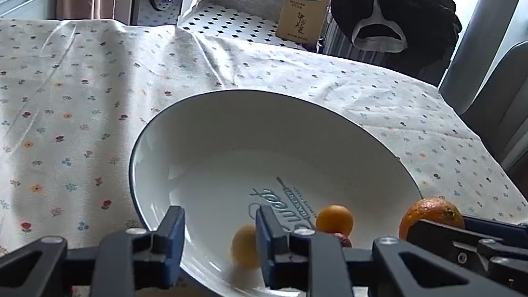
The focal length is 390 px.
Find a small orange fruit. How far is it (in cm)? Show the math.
Location: (334, 219)
Edge pixels: (316, 215), (353, 223)
Size in pixels = sqrt((353 - 316)^2 + (223 - 215)^2) = 38 px
True size: about 2.5 cm
Distance = focal length * true size / size in pixels = 390 * 2.5 / 38 = 25.7 cm
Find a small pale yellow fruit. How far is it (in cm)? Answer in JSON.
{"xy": [246, 247], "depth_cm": 21.2}
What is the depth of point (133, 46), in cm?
40.3
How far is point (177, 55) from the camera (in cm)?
43.4
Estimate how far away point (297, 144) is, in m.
0.31
